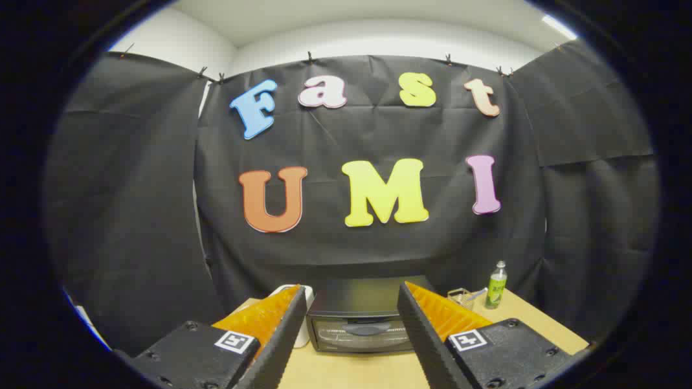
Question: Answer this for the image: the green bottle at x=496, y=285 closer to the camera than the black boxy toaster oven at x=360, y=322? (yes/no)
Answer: no

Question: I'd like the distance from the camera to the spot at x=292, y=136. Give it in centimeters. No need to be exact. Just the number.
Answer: 95

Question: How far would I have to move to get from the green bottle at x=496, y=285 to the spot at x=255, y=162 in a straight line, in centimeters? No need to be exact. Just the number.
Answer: 113

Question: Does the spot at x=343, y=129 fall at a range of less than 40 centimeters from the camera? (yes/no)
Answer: no

